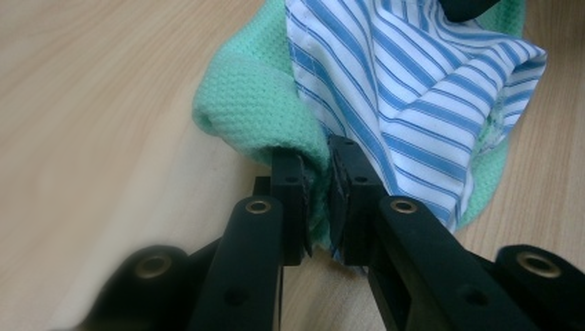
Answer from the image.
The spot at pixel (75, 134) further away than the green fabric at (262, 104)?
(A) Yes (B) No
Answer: (A) Yes
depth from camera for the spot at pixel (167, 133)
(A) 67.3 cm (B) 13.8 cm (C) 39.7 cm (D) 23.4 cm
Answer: (B) 13.8 cm
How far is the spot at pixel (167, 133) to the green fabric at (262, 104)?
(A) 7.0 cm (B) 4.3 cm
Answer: (A) 7.0 cm
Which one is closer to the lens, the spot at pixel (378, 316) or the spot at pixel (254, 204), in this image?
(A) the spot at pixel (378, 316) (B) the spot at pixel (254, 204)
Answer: (B) the spot at pixel (254, 204)
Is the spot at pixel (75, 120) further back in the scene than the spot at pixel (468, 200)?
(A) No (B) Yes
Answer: (B) Yes
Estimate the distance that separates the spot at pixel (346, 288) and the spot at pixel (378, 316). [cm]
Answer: 1.4 cm
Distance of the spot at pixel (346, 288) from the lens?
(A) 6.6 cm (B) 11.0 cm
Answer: (B) 11.0 cm
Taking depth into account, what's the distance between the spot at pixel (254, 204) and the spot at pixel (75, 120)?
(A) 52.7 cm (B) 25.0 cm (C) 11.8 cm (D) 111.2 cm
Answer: (C) 11.8 cm
